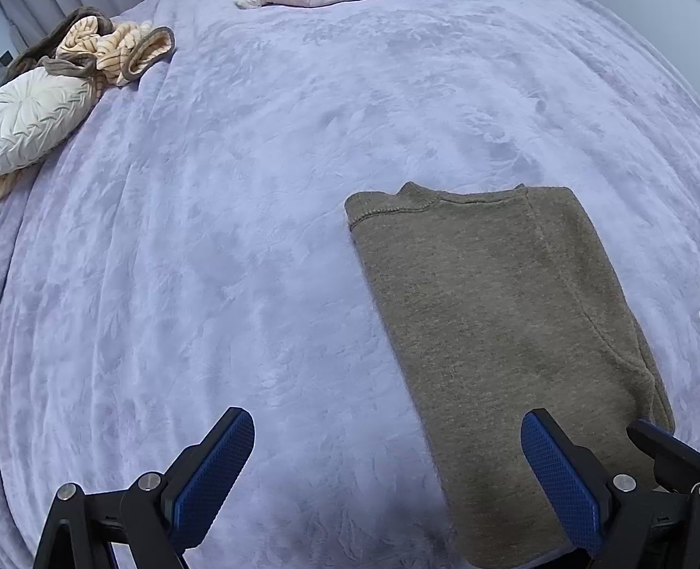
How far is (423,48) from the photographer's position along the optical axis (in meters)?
0.385

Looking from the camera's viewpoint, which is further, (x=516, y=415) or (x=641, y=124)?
(x=641, y=124)

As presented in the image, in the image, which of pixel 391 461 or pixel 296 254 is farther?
pixel 296 254

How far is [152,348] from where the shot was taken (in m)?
0.262

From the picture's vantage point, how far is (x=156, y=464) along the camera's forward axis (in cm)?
21.9

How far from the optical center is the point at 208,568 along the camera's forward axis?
18.0 centimetres

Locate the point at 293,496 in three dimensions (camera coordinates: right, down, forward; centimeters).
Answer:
(-4.3, 14.4, 19.7)

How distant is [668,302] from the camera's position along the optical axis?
7.83 inches

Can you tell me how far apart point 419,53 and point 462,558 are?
549 millimetres

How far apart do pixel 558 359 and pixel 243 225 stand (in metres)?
0.282

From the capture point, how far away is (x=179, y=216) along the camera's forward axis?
1.038 feet

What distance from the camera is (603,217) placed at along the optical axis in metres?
0.246

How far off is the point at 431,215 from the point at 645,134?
1.159 ft

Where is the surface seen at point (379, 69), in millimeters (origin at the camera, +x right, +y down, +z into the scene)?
(29, -279, 371)

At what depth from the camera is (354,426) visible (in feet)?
0.690

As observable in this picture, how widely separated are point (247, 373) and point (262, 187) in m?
0.176

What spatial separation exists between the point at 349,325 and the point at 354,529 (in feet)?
0.476

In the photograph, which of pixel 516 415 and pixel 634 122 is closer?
pixel 516 415

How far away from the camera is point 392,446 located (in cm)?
20.0

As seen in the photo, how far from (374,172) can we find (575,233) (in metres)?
0.182

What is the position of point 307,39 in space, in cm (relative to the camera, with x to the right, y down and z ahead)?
(-8.1, -39.9, 43.8)
